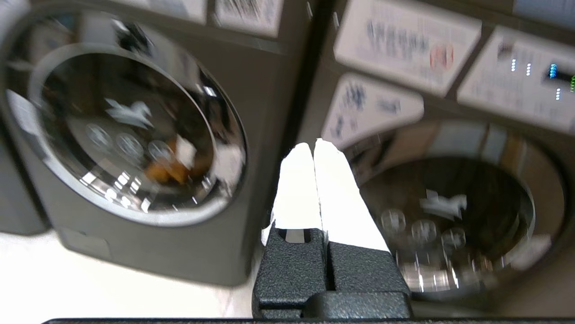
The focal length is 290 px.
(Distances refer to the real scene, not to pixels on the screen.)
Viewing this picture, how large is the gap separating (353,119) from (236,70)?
0.772 ft

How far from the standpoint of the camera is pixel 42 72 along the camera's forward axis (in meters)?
0.597

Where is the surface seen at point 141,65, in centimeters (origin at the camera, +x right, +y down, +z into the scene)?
(-28.9, -18.5, 56.3)

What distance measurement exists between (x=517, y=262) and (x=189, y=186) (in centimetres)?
83.8

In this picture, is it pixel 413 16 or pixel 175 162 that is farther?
pixel 175 162

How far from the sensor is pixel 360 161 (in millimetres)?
586

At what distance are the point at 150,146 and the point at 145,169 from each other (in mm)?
90

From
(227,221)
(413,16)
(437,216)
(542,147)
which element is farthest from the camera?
(227,221)

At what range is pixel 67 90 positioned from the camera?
2.032 feet

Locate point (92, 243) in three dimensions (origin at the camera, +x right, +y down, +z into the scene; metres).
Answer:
(-0.650, 0.272, 0.947)

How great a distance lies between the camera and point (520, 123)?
485 mm

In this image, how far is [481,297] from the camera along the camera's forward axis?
80.5 centimetres

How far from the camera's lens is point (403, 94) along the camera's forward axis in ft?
1.598

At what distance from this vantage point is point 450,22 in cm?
41.5

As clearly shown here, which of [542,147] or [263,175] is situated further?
[263,175]

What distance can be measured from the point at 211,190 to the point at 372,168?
15.70 inches

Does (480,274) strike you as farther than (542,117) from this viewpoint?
Yes

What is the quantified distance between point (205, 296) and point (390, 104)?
0.889m

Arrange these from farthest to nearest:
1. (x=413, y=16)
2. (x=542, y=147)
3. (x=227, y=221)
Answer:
1. (x=227, y=221)
2. (x=542, y=147)
3. (x=413, y=16)

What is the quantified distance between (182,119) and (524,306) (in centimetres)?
103.9

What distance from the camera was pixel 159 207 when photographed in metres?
0.802

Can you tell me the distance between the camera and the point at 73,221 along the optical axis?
0.892 m

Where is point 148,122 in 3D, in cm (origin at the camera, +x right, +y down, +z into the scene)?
(-31.6, -8.6, 64.6)
